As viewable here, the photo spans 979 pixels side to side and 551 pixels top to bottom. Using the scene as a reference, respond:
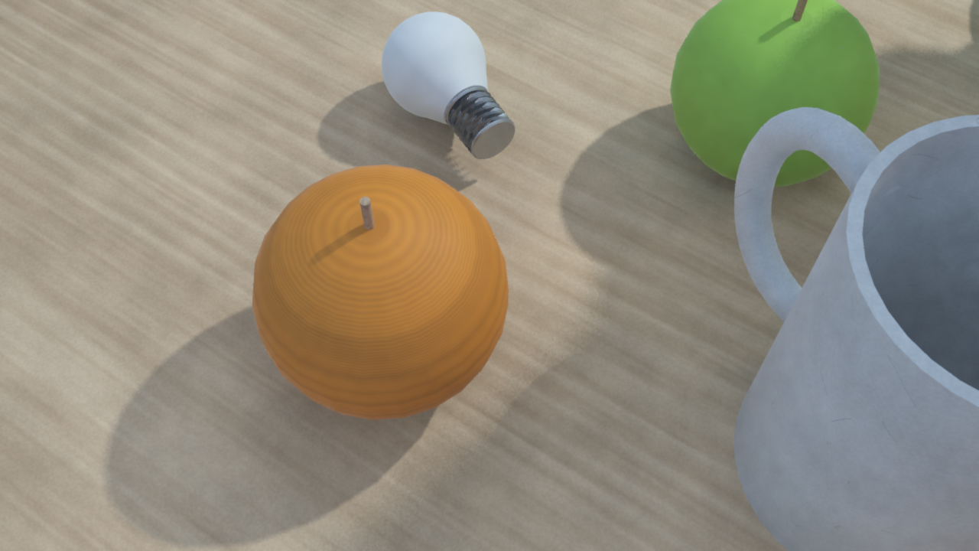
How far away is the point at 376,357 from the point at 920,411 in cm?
12.0

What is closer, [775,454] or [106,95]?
[775,454]

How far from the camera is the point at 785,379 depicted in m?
0.226

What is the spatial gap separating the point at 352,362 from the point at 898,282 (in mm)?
142

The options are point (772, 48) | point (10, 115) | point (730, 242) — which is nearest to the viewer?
point (772, 48)

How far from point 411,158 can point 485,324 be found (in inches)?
3.91

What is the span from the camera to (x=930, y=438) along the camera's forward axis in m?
0.185

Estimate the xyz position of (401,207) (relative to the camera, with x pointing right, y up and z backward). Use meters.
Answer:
(-0.022, 0.017, -0.243)

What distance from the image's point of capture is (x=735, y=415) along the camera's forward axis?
0.280 m

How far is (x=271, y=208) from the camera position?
0.318 m

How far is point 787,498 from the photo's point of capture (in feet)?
0.799

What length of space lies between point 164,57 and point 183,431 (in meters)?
0.147

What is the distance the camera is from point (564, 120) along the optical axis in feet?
1.107

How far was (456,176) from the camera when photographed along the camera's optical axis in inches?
12.80

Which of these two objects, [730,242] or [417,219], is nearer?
[417,219]

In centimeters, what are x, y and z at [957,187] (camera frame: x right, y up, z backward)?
(10.5, 2.0, -22.0)

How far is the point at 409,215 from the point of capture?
0.792ft
